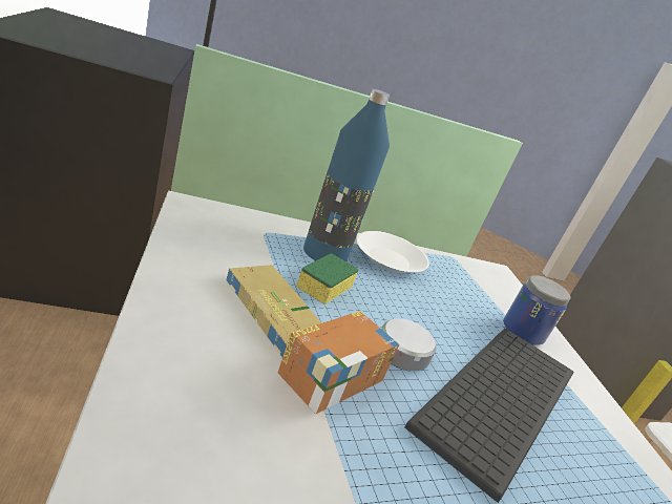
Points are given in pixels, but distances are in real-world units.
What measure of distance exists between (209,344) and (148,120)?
1.15m

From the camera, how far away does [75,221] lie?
170.7 centimetres

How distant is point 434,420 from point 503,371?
0.656ft

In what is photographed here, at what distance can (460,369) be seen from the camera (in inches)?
30.16

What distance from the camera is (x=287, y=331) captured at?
67.8cm

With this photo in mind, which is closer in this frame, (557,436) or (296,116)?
(557,436)

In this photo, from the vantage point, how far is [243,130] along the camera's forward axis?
1.14m

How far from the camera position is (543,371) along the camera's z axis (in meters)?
0.80

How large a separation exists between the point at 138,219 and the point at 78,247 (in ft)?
0.78

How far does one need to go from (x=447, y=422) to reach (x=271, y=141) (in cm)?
76.4

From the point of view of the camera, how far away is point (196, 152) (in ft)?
3.77

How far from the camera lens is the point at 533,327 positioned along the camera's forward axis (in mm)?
874

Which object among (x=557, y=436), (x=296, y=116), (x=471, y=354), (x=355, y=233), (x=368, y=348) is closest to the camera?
(x=368, y=348)

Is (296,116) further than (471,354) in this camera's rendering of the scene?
Yes

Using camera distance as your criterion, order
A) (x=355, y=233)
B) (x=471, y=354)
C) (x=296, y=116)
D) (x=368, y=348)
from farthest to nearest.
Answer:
(x=296, y=116), (x=355, y=233), (x=471, y=354), (x=368, y=348)

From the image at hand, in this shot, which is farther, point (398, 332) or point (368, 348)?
point (398, 332)

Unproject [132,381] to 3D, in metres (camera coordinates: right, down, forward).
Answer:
(-0.224, 0.143, 0.556)

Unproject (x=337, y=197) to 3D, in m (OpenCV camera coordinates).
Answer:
(0.003, -0.092, 0.861)

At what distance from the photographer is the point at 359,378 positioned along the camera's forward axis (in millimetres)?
627

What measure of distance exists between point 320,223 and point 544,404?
0.46 meters

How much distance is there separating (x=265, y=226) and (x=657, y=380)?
2070 mm

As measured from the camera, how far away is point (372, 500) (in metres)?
0.52

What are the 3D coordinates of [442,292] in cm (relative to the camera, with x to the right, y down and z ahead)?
(20.4, 7.8, 96.6)
